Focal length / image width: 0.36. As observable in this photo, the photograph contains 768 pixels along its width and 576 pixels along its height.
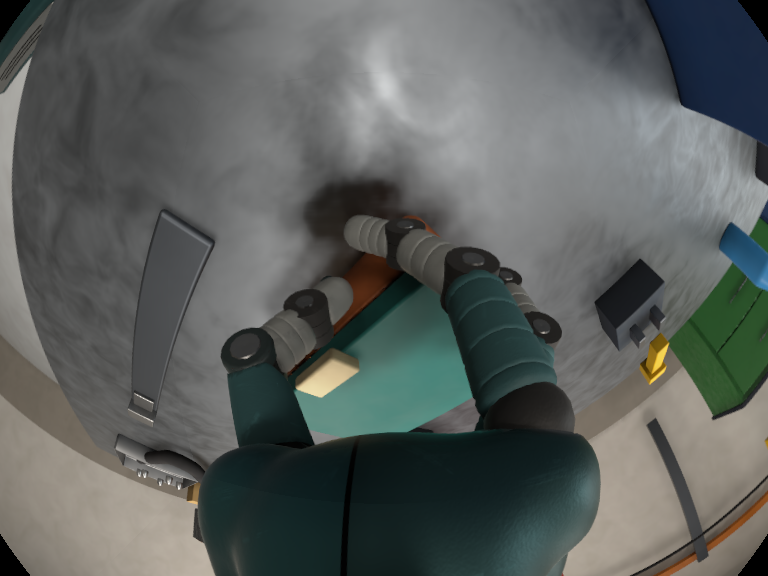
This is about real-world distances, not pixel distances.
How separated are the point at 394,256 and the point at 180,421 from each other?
0.492 metres

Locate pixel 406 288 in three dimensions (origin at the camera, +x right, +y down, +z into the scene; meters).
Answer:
(0.011, 0.000, 0.132)

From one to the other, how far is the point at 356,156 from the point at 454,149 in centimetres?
6.1

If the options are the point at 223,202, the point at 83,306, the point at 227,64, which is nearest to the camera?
the point at 227,64

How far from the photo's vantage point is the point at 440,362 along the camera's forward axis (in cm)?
16.7

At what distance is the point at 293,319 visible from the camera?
11.0 centimetres

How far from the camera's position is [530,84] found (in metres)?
0.124

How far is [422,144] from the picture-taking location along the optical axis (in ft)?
0.488

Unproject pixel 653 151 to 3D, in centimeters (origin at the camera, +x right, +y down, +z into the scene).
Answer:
(26.4, -13.4, 15.1)

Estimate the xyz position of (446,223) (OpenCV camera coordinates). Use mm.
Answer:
(44, -45, 186)

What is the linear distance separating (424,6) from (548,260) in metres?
0.222

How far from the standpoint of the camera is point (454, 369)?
0.175 metres

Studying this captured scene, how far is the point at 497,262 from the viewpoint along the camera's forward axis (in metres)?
0.079

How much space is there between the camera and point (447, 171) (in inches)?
6.35

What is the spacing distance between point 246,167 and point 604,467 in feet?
11.749

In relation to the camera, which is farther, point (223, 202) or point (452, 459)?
point (223, 202)

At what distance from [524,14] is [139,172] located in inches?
10.65

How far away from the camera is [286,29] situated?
0.307 ft

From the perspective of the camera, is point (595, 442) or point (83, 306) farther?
point (595, 442)

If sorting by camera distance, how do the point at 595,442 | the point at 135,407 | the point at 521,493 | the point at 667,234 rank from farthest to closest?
the point at 595,442, the point at 135,407, the point at 667,234, the point at 521,493

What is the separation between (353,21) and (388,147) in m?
0.080

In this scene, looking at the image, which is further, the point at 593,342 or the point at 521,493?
the point at 593,342

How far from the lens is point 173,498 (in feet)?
7.125
